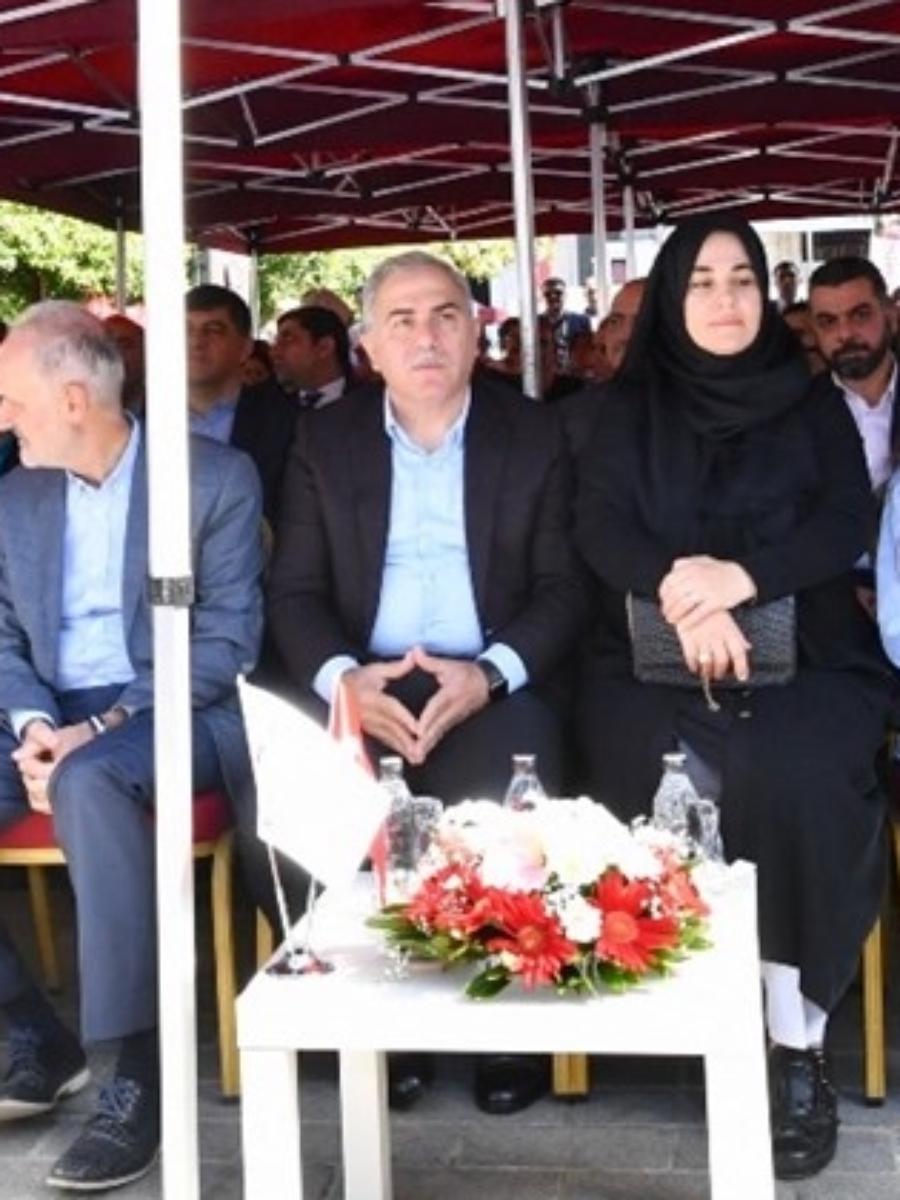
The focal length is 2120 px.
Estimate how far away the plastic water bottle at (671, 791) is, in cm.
334.2
